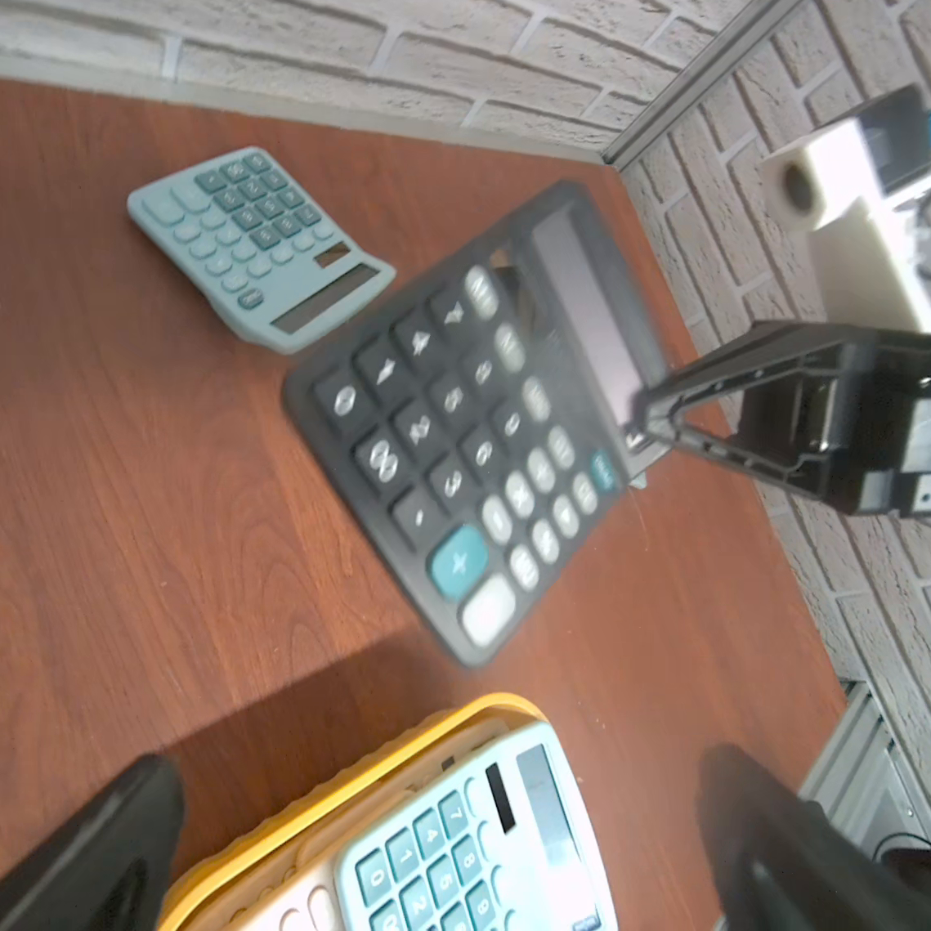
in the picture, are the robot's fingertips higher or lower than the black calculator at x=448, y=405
lower
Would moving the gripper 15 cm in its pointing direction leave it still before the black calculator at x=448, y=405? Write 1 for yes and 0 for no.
0
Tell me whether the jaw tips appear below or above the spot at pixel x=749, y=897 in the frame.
above
